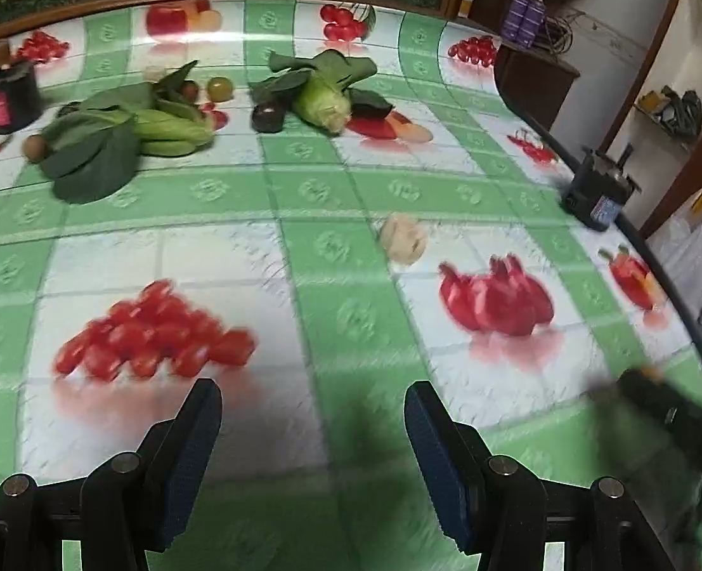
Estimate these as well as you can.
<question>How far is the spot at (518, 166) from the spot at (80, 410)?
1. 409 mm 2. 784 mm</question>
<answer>1</answer>
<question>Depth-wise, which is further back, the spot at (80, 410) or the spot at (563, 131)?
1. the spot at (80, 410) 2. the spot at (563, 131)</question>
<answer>2</answer>
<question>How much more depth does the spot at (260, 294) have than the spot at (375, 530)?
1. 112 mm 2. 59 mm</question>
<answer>2</answer>
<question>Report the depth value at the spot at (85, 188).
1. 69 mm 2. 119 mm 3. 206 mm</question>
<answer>3</answer>
